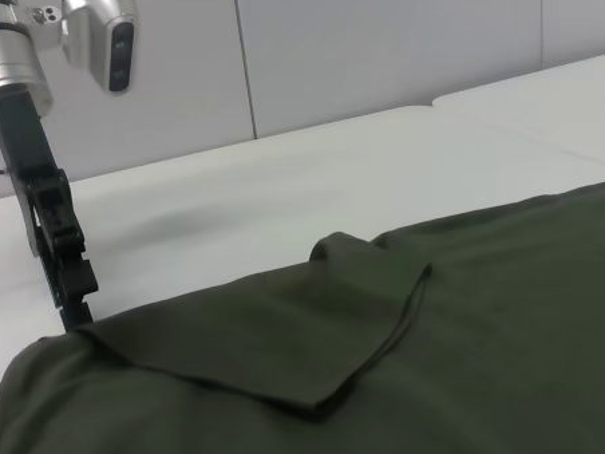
Prompt: Is the point at (470, 257) located more distant from the camera compared to the point at (98, 139)?
A) No B) Yes
Response: A) No

Prompt: Report the point-to-point distance between the point at (470, 257) and the point at (188, 91).
A) 35.7 inches B) 17.1 inches
Response: B) 17.1 inches

Prompt: I want to know how far the point at (16, 38) is from the camera.
A) 44.4 inches B) 10.1 inches C) 21.2 inches
Response: C) 21.2 inches

Prompt: How far off is the point at (240, 133) from whoever took this picture?
A) 36.6 inches B) 22.2 inches
Response: A) 36.6 inches

Prompt: Let me know whether the point at (79, 153) is farther from the camera than 60 inches.
A) No B) Yes
Response: A) No

